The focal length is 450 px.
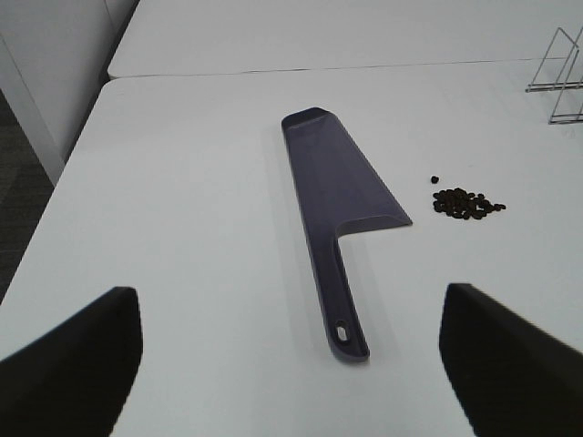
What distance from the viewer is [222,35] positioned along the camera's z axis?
79.4 cm

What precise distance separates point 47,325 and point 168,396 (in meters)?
0.137

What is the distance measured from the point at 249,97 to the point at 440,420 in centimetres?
47.7

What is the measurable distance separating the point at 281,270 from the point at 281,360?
0.301 feet

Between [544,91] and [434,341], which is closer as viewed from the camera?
[434,341]

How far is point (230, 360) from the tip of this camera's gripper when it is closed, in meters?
0.286

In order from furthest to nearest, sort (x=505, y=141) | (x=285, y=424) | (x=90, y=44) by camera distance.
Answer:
(x=90, y=44) > (x=505, y=141) > (x=285, y=424)

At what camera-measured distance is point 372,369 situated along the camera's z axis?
37.4 centimetres

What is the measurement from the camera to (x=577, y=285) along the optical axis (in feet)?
1.399

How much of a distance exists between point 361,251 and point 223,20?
57.0 centimetres

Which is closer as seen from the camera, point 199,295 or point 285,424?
point 285,424

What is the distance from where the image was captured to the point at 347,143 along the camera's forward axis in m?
0.576

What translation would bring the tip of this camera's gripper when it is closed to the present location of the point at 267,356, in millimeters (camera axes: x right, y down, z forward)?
(-19, 102, 263)

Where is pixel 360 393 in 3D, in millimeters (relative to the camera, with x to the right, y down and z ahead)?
(56, 155, 360)

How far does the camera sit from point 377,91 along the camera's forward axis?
2.170 feet

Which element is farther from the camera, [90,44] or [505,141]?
[90,44]

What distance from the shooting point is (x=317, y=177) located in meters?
0.534

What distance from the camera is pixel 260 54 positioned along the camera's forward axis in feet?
2.443

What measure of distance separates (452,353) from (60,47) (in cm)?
66.4

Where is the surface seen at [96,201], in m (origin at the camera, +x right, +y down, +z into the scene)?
(-0.221, 0.003, 0.516)

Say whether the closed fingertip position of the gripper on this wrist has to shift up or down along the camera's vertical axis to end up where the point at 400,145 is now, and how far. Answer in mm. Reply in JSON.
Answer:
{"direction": "up", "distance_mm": 101}

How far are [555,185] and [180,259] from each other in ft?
1.400

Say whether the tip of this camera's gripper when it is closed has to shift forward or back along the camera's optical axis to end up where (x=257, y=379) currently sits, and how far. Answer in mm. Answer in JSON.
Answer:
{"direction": "forward", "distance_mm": 249}

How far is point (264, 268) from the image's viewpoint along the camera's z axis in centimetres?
44.8

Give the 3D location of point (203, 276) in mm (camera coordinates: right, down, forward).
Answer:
(-85, 76, 442)

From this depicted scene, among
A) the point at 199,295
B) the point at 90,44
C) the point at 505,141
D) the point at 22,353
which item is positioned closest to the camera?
the point at 22,353

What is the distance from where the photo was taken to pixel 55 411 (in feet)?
0.259
